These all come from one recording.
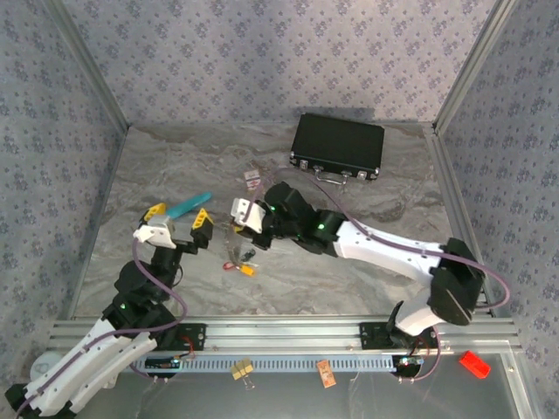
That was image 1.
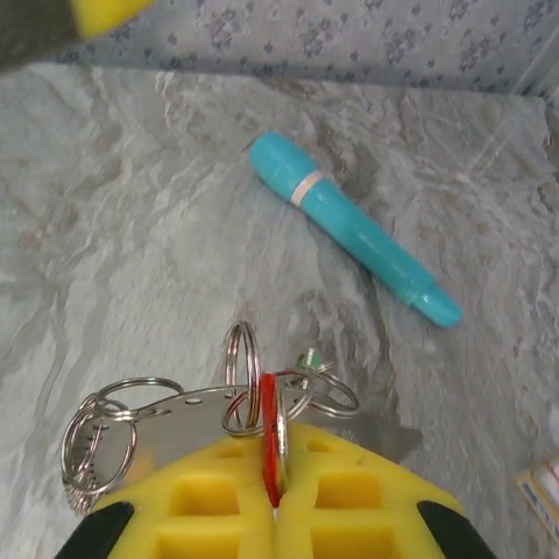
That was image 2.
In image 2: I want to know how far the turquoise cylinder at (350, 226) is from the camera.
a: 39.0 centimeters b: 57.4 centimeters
a
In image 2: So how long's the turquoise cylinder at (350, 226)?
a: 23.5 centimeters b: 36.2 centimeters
a
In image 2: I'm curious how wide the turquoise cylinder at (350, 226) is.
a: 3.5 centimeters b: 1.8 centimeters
a
